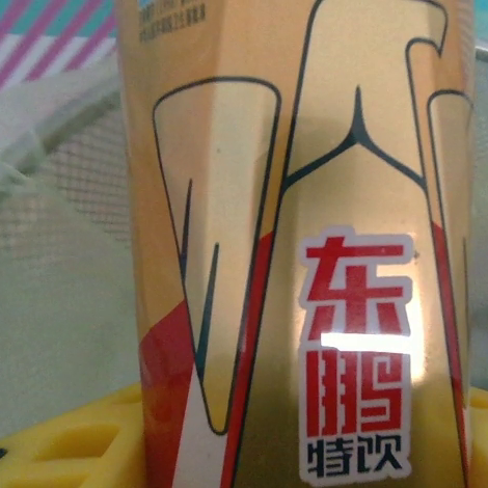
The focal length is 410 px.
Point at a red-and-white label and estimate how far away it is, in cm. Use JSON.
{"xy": [356, 331], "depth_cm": 5.4}
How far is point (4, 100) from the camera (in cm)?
18.8
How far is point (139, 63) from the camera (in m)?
0.061
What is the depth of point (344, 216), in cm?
5.5
